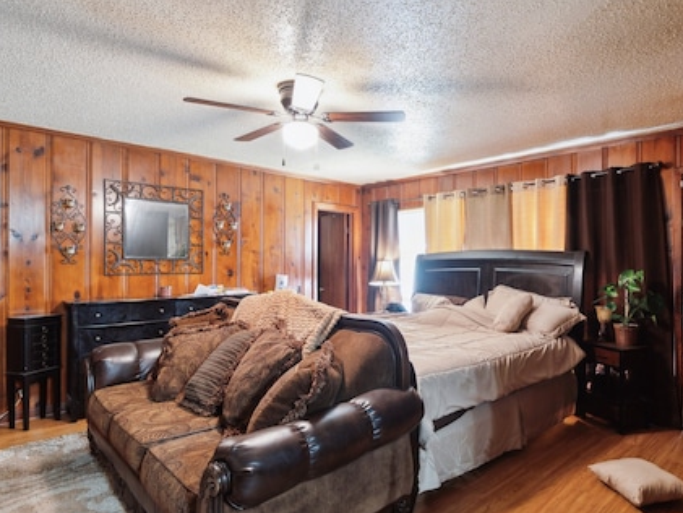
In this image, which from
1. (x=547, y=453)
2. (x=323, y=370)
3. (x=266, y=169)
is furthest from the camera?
(x=266, y=169)

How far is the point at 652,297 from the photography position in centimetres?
320

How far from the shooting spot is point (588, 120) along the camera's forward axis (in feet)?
10.3

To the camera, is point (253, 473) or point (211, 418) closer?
point (253, 473)

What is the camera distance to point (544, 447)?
9.45ft

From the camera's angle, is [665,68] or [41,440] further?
[41,440]

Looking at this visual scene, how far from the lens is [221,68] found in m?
2.58

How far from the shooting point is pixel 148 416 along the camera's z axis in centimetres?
231

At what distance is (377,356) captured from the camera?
1.98 metres

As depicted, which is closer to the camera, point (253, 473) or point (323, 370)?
point (253, 473)

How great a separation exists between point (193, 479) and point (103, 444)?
47.8 inches

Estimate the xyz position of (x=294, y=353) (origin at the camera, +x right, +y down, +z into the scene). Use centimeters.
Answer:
(-22, 48, 212)

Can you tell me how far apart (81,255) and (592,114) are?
15.4 feet

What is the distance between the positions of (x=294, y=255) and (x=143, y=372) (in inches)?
113

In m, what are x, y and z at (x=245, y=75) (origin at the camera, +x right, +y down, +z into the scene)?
(-0.55, -1.09, 2.65)

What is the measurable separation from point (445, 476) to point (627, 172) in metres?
3.06

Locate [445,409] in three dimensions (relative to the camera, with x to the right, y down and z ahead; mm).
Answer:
(611, 886, 2323)

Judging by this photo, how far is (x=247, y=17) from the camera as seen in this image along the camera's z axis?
6.68ft

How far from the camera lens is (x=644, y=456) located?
2.63 meters

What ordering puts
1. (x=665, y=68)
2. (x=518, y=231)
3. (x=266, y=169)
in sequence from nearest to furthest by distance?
(x=665, y=68) < (x=518, y=231) < (x=266, y=169)

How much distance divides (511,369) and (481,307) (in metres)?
1.16

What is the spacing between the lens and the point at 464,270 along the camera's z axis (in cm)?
452

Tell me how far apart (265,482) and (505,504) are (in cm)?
156
